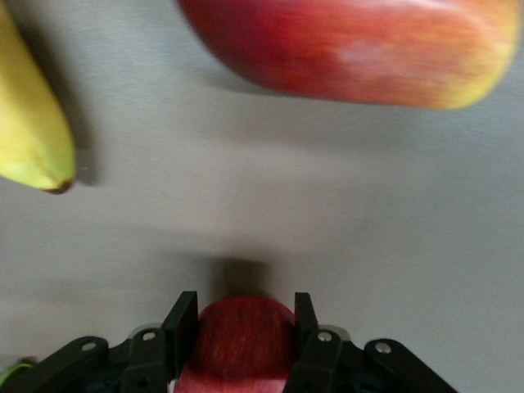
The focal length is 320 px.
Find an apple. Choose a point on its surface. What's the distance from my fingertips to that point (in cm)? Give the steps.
Where the fingertips would meet: at (244, 319), depth: about 16.4 cm
Apple: at (244, 352), depth: about 12.0 cm
Forward = object depth - fingertip depth = 12.0 - 16.4 = -4.4 cm
Right of the fingertips: about 0.3 cm
Down from the fingertips: about -0.4 cm
Distance = sqrt(forward^2 + right^2 + down^2) = sqrt((-4.4)^2 + 0.3^2 + (-0.4)^2) = 4.4 cm
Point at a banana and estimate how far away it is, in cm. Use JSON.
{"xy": [37, 149], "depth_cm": 12.7}
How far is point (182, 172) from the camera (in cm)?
15.9
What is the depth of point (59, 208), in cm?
16.5
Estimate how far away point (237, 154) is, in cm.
15.6
